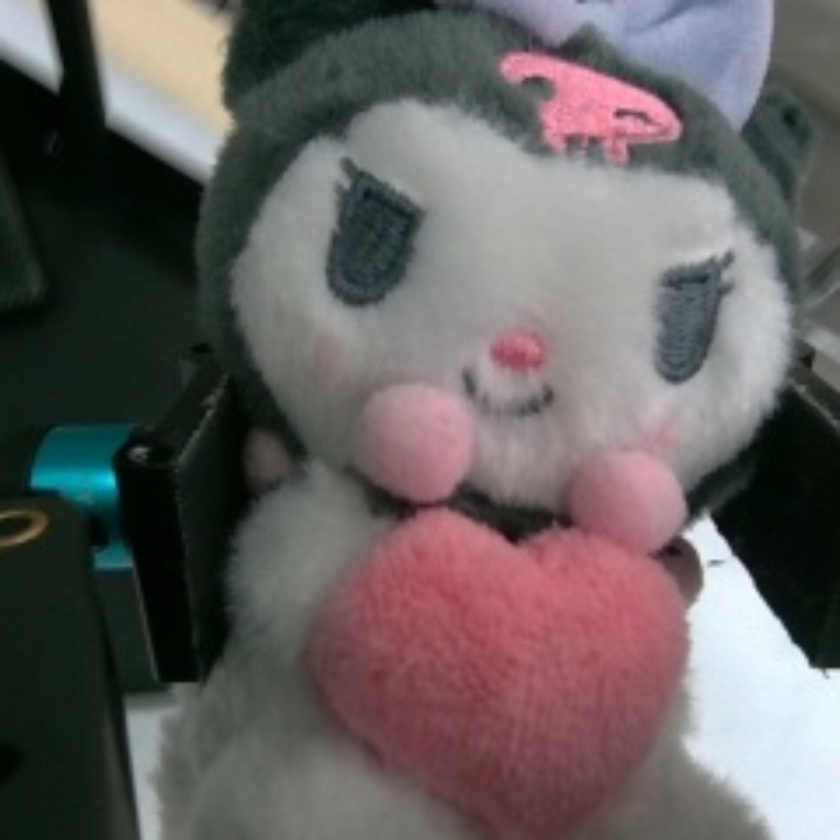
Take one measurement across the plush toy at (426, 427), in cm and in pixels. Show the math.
True span ≈ 5.5 cm
Edge pixels: (251, 416), (743, 447)
Span in pixels = sqrt((743 - 251)^2 + (447 - 416)^2) = 493 px
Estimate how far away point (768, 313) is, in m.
0.078
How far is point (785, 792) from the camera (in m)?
0.234
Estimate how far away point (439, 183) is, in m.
0.072
